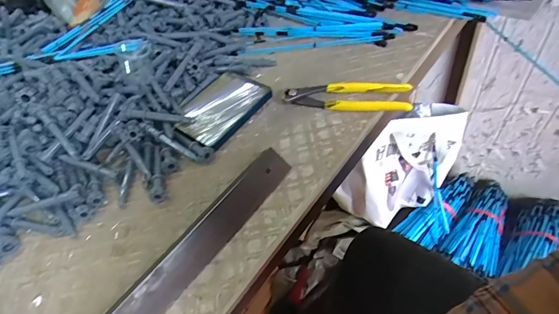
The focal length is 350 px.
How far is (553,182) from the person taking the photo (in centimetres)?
86.3

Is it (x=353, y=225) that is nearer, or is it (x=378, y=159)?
(x=378, y=159)

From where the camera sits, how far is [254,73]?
21.34 inches

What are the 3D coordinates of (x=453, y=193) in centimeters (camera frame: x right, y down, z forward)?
(47.8, 10.1, 96.5)

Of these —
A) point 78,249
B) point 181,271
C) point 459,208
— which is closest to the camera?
point 181,271

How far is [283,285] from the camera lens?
3.236 feet

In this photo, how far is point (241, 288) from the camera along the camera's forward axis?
0.343 metres

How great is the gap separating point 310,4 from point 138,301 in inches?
19.71

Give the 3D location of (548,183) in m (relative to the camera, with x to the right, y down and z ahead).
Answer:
(0.667, 0.065, 0.872)

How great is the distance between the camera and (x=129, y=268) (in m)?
0.375

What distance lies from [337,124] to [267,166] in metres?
0.109

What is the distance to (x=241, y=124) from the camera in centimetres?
48.2

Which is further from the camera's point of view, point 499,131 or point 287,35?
point 499,131

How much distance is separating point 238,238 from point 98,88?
11.47 inches

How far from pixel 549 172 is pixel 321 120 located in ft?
2.382

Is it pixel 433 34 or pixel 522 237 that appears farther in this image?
pixel 522 237

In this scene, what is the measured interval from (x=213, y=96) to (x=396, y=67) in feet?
0.938

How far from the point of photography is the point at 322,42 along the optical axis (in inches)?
21.58

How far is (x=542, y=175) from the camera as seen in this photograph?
868 mm

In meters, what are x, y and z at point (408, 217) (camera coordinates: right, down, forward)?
(0.345, 0.162, 0.944)

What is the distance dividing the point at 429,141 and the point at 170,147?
596mm

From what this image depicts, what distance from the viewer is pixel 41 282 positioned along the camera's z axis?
0.380 meters

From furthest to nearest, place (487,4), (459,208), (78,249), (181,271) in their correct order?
(459,208), (487,4), (78,249), (181,271)
